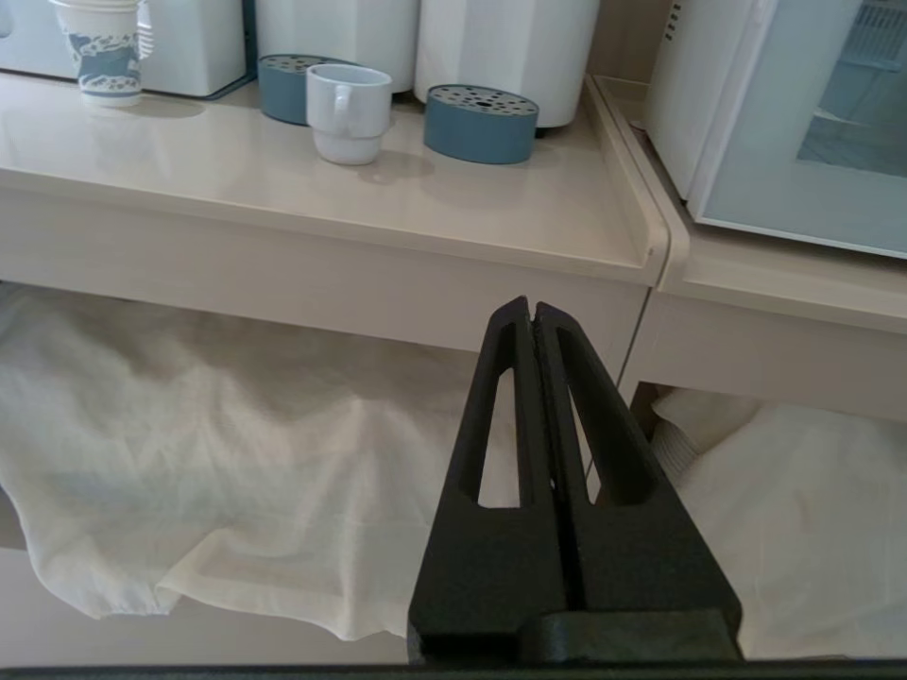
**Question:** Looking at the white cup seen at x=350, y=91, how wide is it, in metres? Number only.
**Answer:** 0.072

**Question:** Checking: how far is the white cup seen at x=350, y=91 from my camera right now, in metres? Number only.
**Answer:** 0.512

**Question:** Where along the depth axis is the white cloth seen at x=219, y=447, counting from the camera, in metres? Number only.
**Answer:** 0.731

